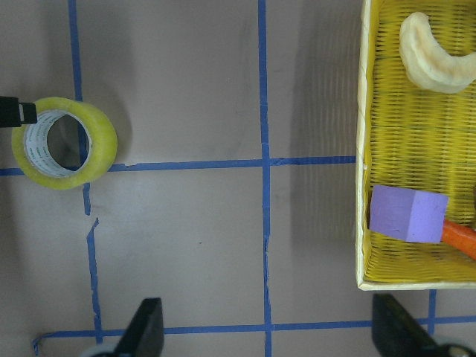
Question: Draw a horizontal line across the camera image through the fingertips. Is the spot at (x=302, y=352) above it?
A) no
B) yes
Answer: A

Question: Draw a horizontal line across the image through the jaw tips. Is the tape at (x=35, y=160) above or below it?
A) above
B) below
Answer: A

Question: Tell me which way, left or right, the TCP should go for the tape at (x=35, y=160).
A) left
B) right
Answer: A

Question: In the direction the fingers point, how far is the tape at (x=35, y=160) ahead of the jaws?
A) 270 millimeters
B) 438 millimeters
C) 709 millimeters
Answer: A

